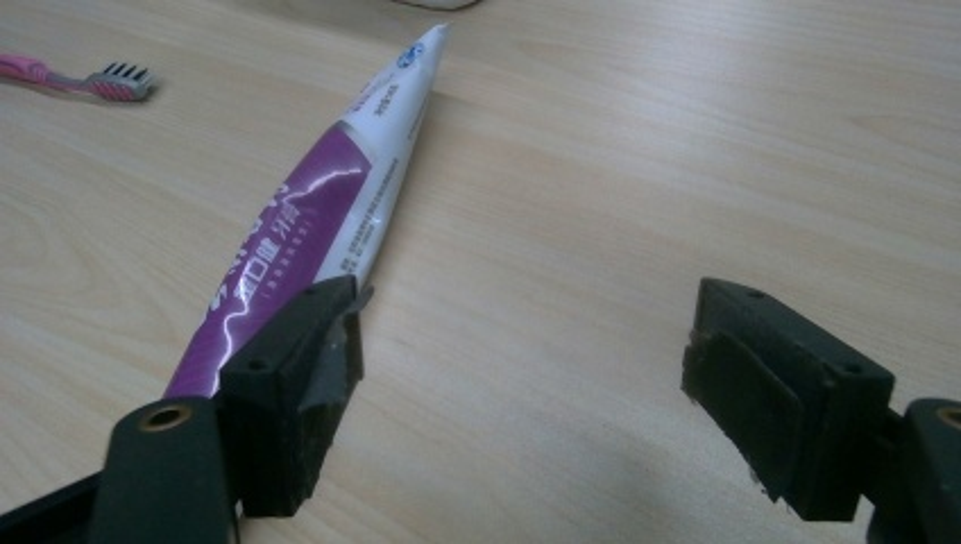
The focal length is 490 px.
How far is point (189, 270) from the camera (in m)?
0.18
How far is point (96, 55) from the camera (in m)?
0.28
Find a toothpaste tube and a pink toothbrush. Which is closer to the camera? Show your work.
Toothpaste tube: pixel (316, 239), depth: about 15.1 cm
Pink toothbrush: pixel (121, 85), depth: about 23.7 cm
Depths: 15.1 < 23.7
Answer: toothpaste tube
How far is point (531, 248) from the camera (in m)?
0.17
